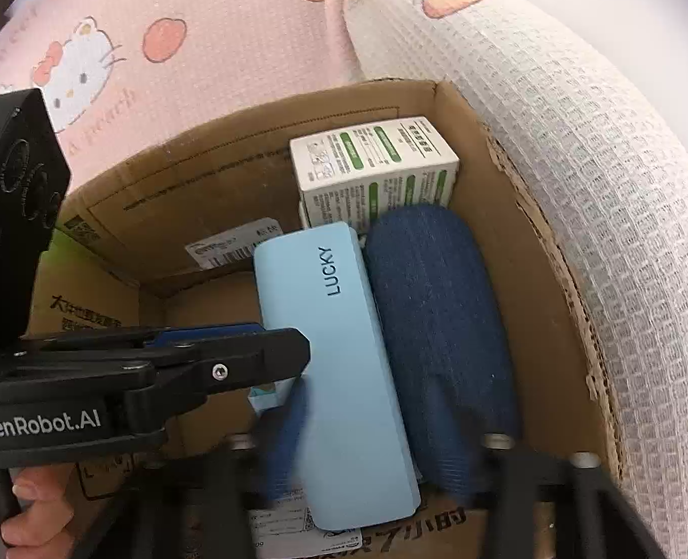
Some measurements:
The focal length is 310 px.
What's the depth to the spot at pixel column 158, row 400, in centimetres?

Estimated at 6.8 centimetres.

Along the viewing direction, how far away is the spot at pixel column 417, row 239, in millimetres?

Estimated at 168 millimetres.

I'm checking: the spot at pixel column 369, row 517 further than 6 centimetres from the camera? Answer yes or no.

Yes.

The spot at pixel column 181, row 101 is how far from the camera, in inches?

About 11.9 inches from the camera.

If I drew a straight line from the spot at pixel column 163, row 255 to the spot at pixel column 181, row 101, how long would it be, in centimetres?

That's roughly 21.7 centimetres.

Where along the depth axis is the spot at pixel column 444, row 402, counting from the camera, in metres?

Somewhere near 0.097 metres.

